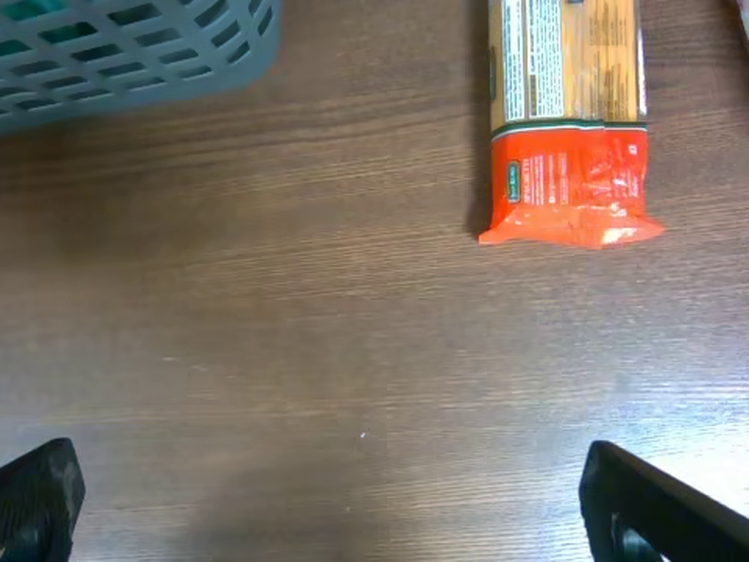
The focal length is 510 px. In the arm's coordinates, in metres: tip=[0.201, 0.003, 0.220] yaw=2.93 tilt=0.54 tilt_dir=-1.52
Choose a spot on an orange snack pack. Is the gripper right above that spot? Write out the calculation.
Orange snack pack: pixel (567, 85)
Where the gripper would land: (389, 366)
Error right in the image ≈ 0.104 m
Error up in the image ≈ 0.163 m
Image right, in the arm's axes = (cos(yaw), sin(yaw)) = (cos(2.93), sin(2.93)) = (-0.978, 0.210)
Image up, in the arm's axes = (-sin(yaw), cos(yaw)) = (-0.210, -0.978)
Move = error right × image right + error up × image up = 0.104 × (-0.978, 0.210) + 0.163 × (-0.210, -0.978) = (-0.136, -0.138) m
Goal = tip + move = (0.201, 0.003) + (-0.136, -0.138) = (0.065, -0.135) m
Distance to move = √((-0.136)² + (-0.138)²) = 0.194 m
Lined up (within 0.02 m)? 0.194 ≥ 0.02, so no
